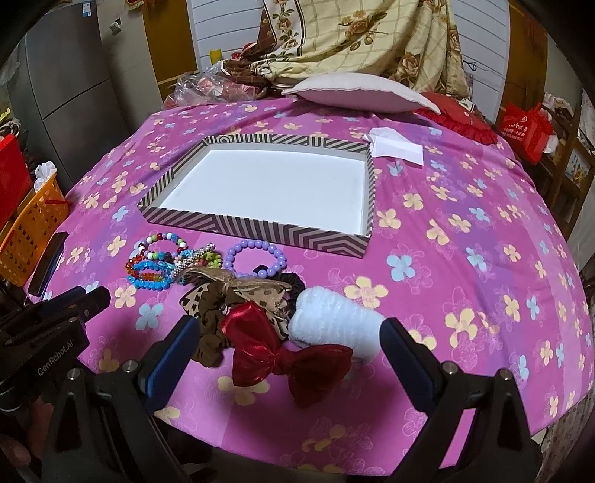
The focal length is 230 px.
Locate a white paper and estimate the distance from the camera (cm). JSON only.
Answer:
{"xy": [398, 148], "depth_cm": 38.0}

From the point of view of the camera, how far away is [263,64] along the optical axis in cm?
72.7

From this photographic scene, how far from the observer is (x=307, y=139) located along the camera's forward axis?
1.230ft

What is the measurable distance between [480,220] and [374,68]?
2.536 feet

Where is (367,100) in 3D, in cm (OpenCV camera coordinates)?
(21.6, -41.1, 48.2)

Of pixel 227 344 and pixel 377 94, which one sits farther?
pixel 377 94

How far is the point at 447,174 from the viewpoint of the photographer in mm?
361

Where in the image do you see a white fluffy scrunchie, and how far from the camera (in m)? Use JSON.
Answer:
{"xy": [334, 323], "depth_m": 0.167}

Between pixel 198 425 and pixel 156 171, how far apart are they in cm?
46.5

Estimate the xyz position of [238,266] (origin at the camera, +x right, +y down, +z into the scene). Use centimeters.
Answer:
(-5.6, 1.5, 25.7)

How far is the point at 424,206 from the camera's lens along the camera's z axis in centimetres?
29.2

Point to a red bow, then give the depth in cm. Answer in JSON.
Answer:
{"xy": [282, 353], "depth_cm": 16.9}

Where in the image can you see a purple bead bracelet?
(256,258)

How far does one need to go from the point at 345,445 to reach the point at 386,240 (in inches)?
9.14

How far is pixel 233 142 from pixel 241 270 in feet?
0.981

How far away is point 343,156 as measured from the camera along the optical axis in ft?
1.250

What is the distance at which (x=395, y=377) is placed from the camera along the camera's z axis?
170 mm

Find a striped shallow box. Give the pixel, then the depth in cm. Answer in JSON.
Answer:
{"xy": [260, 230], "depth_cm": 25.7}

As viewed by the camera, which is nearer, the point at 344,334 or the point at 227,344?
the point at 344,334

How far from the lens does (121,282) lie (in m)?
0.251

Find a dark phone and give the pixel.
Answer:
[48, 267]

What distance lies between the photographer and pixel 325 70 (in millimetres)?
699

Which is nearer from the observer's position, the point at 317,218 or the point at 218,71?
the point at 317,218
